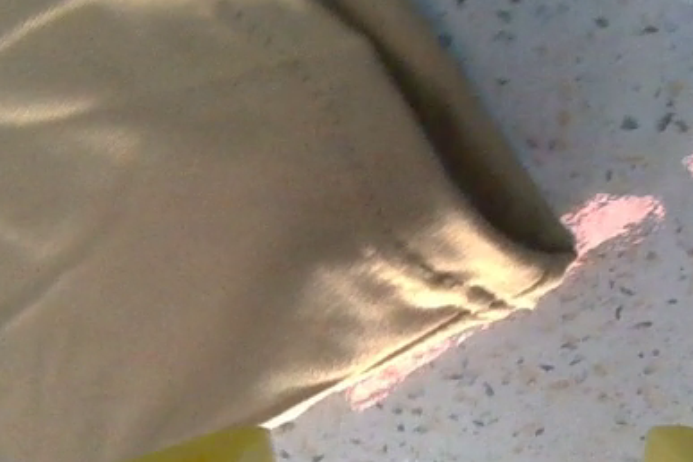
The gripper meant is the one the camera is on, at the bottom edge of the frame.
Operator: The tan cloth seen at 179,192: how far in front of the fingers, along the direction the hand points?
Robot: 0.049 meters
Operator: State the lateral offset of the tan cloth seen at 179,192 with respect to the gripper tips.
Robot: 0.051 meters left
